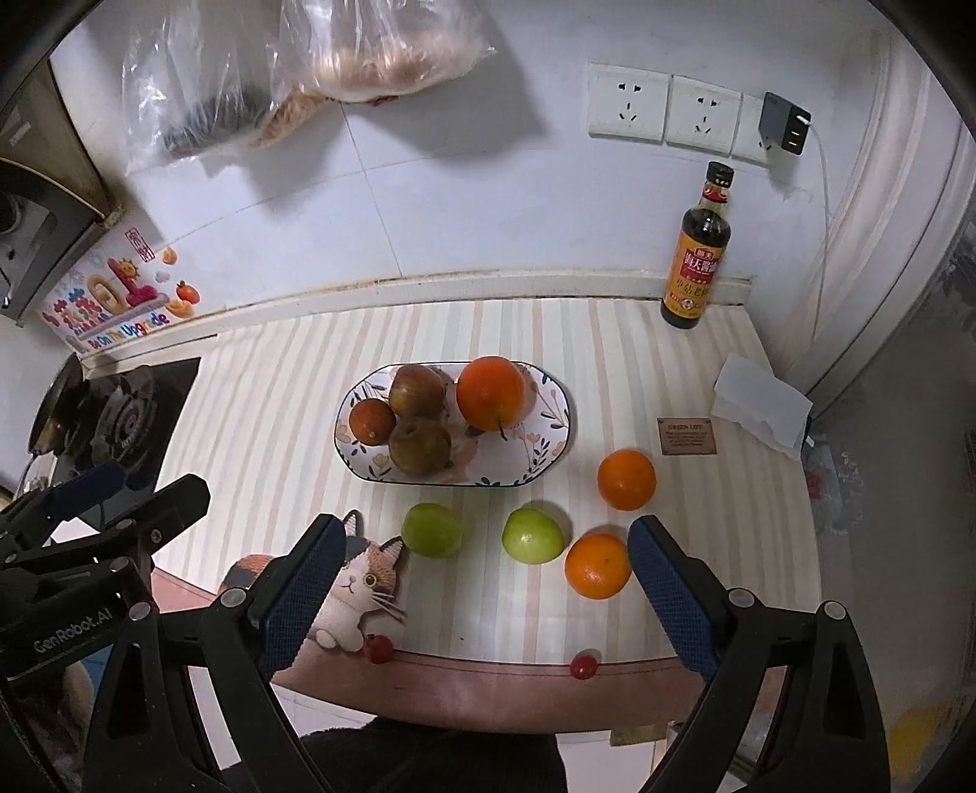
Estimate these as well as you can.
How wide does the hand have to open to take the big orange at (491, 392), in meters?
The big orange at (491, 392): about 0.080m.
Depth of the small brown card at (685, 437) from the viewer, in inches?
It's about 15.8in away.
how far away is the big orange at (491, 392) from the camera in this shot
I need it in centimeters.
Looks like 37.6cm.
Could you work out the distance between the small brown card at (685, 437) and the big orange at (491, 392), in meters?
Roughly 0.235m in a straight line.
